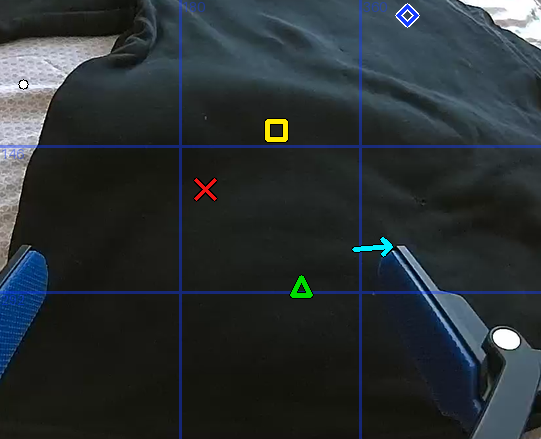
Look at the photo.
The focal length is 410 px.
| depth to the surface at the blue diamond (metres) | 0.34 |
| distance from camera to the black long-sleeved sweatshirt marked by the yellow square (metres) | 0.20 |
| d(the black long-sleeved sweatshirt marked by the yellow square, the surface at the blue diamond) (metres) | 0.24 |
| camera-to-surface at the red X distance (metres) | 0.17 |
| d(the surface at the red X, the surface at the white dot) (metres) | 0.12 |
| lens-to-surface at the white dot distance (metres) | 0.19 |
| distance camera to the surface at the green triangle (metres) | 0.17 |
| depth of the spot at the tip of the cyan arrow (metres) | 0.19 |
